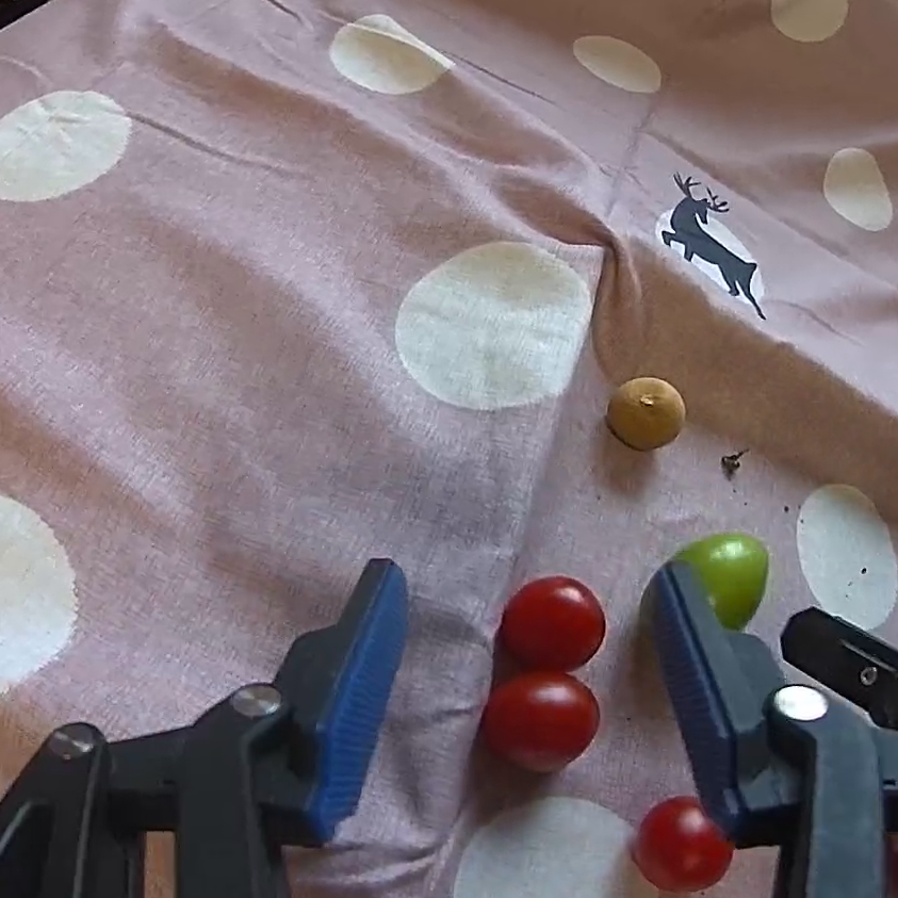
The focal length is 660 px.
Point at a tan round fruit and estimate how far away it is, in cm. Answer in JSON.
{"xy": [648, 411], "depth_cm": 22.7}
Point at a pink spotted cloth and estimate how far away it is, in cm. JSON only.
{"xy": [275, 262], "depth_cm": 20.5}
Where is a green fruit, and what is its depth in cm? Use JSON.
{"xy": [731, 565], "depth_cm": 19.4}
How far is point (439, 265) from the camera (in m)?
0.226
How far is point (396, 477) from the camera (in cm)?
17.3
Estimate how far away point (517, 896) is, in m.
0.139
